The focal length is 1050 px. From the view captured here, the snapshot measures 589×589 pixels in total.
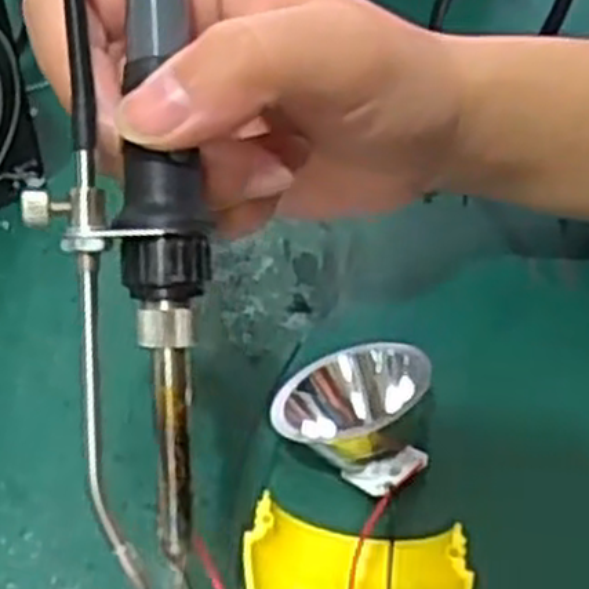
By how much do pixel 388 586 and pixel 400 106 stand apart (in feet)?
0.42

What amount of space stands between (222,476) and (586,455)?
0.10m

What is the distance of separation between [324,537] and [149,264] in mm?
105

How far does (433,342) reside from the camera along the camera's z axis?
33.6 centimetres

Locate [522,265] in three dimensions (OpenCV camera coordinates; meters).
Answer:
(0.071, -0.010, 0.352)

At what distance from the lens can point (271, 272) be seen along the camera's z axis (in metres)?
0.35

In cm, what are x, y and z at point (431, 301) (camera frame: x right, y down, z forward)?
(4.2, 0.1, 34.5)

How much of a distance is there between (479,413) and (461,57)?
107mm

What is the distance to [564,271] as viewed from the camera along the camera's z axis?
0.35 meters

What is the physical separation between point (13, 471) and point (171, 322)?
107mm

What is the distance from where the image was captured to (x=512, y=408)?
1.065ft

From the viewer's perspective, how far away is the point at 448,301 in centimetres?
34.5

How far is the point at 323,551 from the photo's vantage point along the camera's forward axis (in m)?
0.29

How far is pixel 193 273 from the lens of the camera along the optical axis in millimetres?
225

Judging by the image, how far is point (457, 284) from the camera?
1.140ft

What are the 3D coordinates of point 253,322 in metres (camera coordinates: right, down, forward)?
(-0.014, 0.008, 0.337)

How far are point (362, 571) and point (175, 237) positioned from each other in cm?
11.5

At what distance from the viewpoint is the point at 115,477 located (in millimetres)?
308
